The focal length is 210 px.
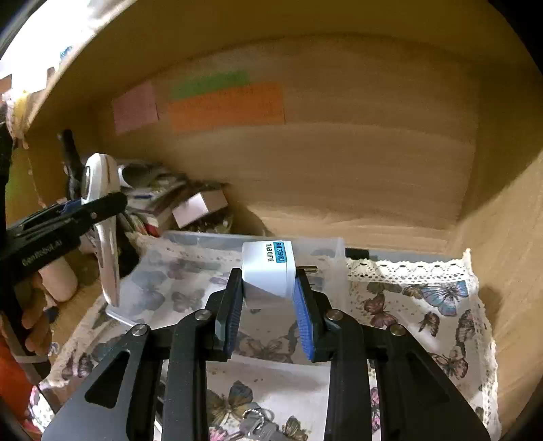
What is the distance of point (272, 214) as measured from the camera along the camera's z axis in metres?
0.377

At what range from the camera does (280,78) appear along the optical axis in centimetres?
24.0

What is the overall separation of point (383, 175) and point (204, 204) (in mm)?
279

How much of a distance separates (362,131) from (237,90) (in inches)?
7.53

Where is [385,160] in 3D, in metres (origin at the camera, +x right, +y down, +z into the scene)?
(0.176, -0.096, 0.262)

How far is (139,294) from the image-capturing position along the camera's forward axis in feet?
0.928

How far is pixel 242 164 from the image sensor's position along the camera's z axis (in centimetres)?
33.7

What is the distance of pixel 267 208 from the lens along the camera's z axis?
0.372m

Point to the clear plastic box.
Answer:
(217, 244)

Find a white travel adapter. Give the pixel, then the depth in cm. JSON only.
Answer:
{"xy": [268, 267], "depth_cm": 10.9}

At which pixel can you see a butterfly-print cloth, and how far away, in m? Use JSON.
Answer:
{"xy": [424, 305], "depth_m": 0.215}

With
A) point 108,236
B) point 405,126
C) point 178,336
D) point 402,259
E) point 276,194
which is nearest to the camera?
point 178,336

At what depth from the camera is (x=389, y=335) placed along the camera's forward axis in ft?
0.205

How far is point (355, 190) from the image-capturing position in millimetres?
305

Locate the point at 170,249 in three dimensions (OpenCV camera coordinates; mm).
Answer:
(-164, 41, 333)

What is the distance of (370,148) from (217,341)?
0.298m

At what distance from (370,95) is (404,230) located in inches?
9.05

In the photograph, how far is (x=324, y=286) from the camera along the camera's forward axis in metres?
0.278

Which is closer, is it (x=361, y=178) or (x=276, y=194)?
(x=361, y=178)

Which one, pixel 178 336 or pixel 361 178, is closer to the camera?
pixel 178 336
